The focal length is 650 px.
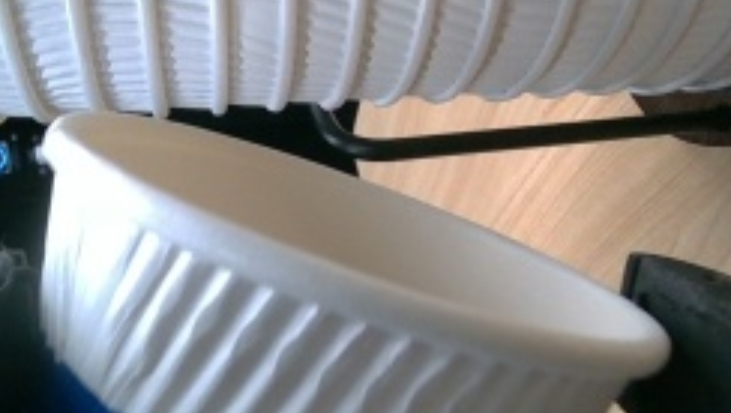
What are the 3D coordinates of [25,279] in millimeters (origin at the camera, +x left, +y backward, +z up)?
(44, -78, -9)

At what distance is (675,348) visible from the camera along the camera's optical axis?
0.09 meters

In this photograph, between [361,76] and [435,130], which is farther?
[435,130]

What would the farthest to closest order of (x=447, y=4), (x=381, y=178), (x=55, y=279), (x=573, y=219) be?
(x=381, y=178)
(x=573, y=219)
(x=447, y=4)
(x=55, y=279)

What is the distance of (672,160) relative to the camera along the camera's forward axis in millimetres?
247

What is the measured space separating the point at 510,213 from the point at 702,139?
150mm

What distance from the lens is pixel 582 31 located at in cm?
16.9

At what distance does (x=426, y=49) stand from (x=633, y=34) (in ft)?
0.17

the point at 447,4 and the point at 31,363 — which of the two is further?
the point at 447,4

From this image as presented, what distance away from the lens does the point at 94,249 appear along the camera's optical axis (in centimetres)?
5.9

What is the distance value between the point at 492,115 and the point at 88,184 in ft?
1.10

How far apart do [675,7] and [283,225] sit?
114 millimetres

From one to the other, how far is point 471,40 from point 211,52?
2.44 inches

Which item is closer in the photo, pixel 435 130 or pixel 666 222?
pixel 666 222

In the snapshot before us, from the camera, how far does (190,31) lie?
0.471ft

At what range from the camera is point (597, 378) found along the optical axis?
0.207ft

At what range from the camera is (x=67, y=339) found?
2.47 inches

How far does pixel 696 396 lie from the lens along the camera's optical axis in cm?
8.2

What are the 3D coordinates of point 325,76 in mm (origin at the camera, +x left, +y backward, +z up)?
(11, -163, 32)

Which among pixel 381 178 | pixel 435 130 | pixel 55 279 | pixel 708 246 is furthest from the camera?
pixel 381 178

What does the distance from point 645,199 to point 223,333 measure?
0.780 feet

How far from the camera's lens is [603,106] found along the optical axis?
282mm

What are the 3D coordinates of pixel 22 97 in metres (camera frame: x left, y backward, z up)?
(0.082, -0.147, 0.027)
